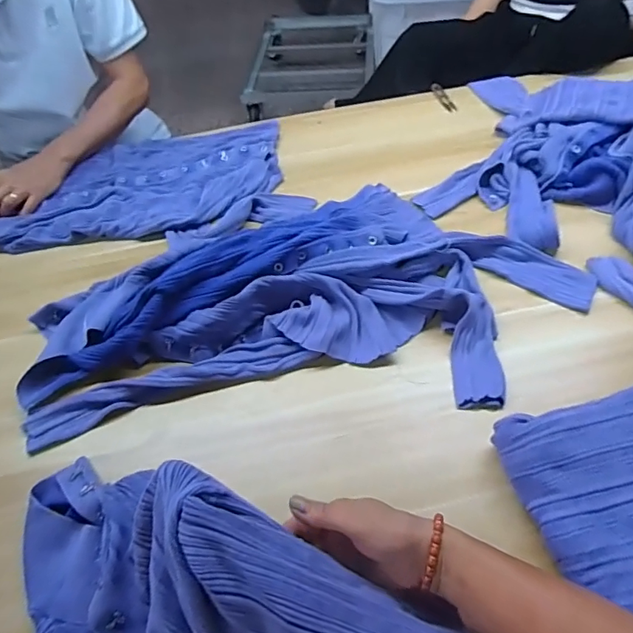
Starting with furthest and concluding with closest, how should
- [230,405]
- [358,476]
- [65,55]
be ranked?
[65,55], [230,405], [358,476]

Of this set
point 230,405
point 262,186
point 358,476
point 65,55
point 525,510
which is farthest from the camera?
point 65,55

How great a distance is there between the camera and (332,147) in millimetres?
923

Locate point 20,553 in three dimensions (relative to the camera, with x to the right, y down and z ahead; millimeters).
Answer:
(-296, 237, 490)

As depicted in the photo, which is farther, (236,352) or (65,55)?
(65,55)

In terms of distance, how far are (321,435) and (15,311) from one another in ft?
1.712

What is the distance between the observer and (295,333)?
61.4 centimetres

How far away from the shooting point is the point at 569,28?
98.3 centimetres

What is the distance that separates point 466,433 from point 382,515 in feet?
0.578

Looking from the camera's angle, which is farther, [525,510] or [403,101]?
[403,101]

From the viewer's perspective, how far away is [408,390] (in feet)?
1.910

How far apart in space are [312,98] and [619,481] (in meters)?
2.202

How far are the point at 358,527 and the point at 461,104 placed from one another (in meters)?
0.853

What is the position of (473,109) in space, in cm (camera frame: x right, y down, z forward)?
(30.4, -40.0, 93.6)

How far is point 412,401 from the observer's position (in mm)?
574

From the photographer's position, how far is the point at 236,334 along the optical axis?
24.98 inches

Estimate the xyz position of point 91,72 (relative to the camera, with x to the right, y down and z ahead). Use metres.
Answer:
(-0.442, -0.480, 0.954)

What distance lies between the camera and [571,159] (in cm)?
75.0

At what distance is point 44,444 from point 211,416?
0.636 ft

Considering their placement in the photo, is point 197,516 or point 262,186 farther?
point 262,186

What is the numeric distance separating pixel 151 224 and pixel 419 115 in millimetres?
563

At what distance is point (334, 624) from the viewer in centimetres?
36.2

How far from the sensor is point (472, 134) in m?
0.905
